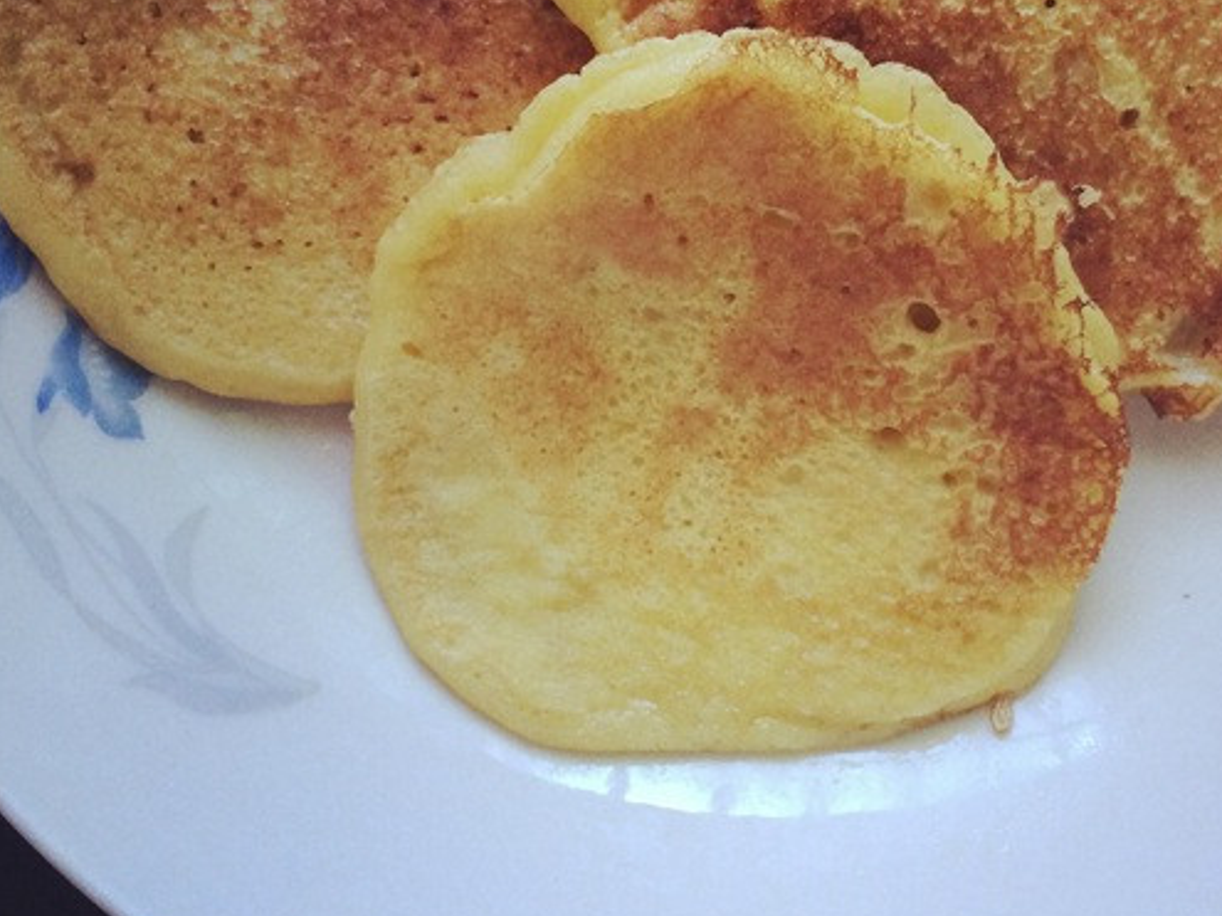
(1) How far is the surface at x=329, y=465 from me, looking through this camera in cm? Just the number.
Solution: 33.1
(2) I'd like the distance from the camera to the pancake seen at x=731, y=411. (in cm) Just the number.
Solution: 31.9
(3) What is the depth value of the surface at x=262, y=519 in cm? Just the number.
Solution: 32.7
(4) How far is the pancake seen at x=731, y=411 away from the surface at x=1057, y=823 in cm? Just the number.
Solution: 6.2
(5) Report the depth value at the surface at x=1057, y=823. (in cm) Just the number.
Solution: 31.9
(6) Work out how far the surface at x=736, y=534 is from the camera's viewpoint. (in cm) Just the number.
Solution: 32.0
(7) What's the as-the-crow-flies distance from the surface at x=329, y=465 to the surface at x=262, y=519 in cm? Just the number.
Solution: 1.0
